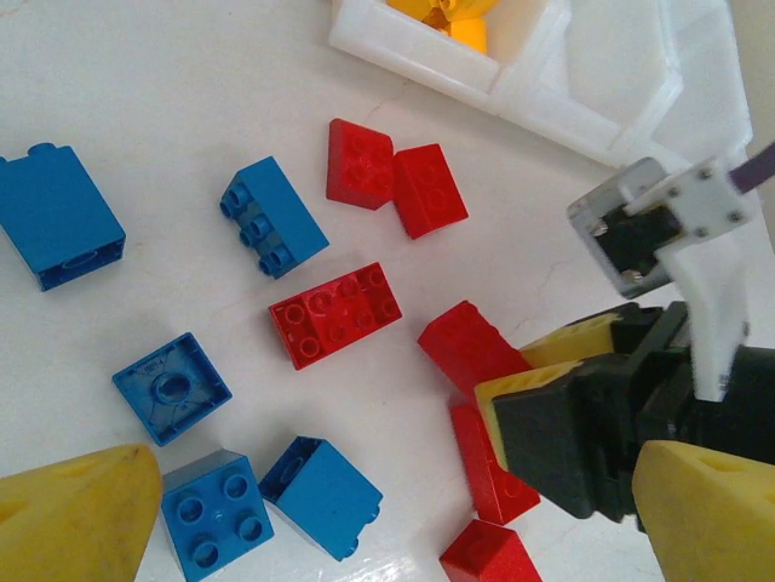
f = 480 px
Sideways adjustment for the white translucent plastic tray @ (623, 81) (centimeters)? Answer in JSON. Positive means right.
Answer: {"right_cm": 17.5}
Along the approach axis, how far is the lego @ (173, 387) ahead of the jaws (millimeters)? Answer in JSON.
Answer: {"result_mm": 79}
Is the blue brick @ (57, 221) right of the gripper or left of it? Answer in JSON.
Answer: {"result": "left"}
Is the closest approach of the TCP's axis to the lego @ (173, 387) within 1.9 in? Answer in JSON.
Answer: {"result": false}
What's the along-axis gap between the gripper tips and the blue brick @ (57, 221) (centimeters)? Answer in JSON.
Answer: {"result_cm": 8.9}
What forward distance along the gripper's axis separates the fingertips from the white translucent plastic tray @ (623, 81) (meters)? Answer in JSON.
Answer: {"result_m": 0.324}
